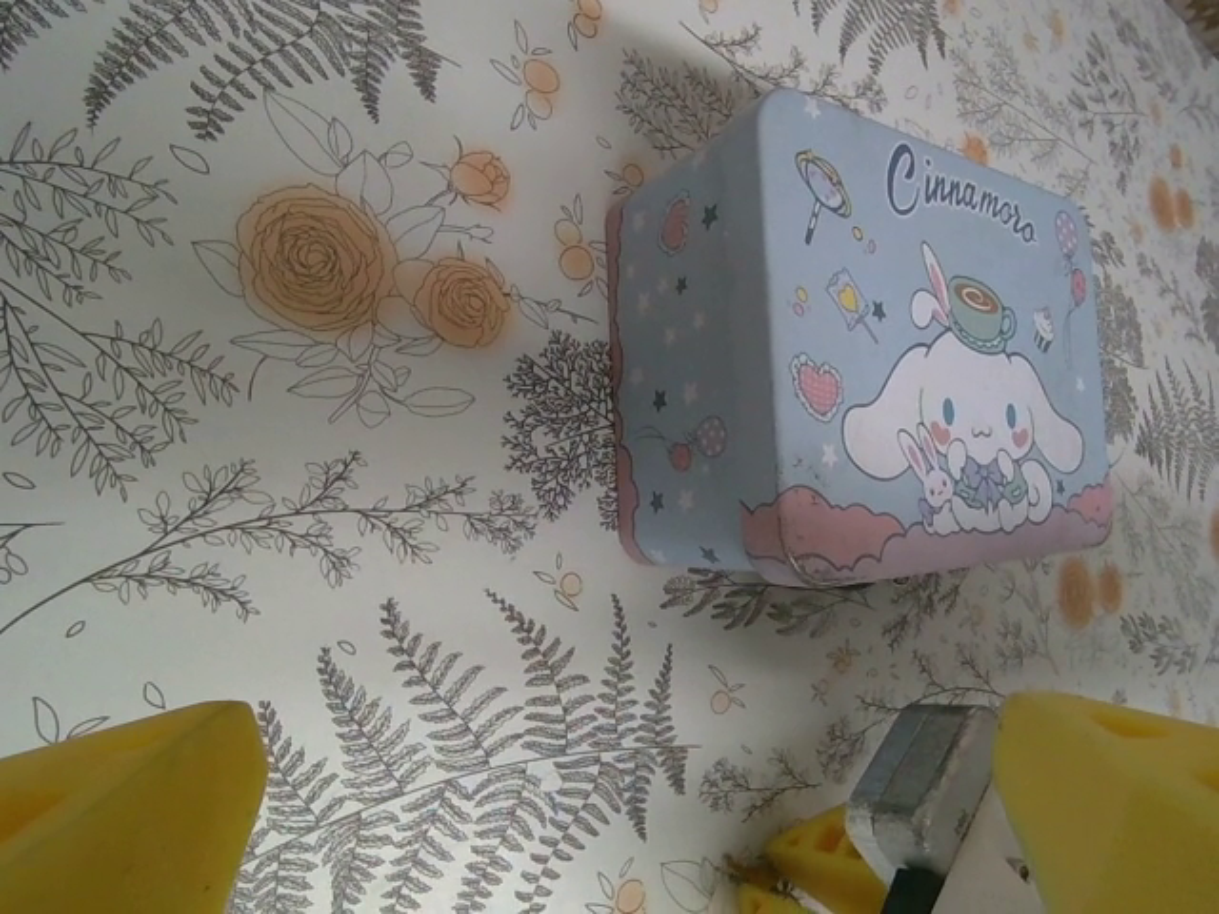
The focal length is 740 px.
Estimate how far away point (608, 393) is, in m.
0.242
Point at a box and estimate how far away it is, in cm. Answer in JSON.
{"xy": [852, 313], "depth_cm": 19.7}
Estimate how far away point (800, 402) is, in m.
0.183
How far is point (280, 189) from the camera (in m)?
0.191
